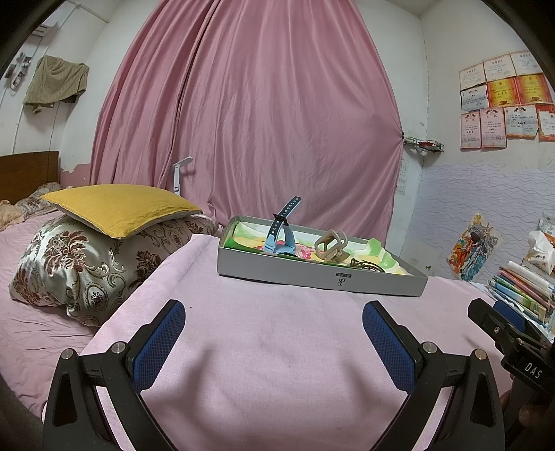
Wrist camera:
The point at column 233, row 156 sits 1.32m from the camera.
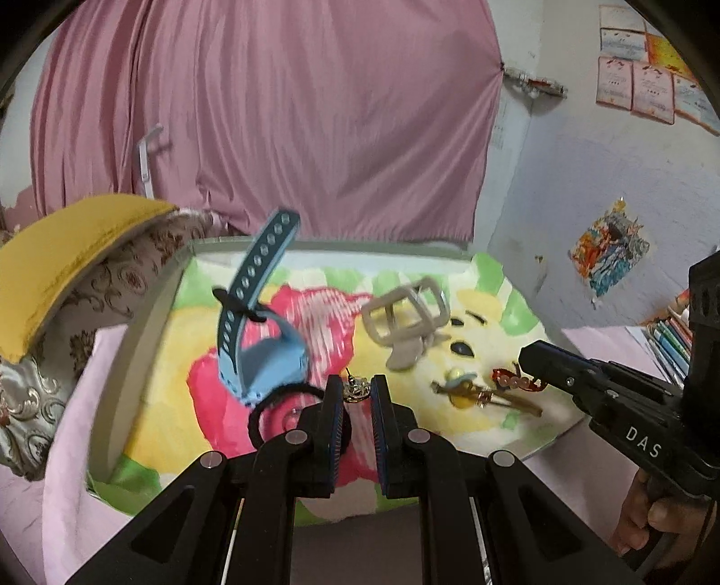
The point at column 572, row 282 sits 0.87m from the camera.
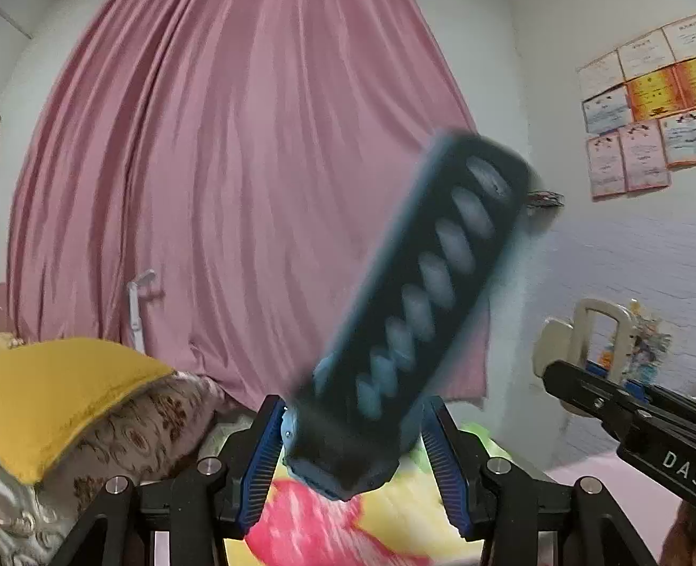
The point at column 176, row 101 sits 1.17m from the camera.
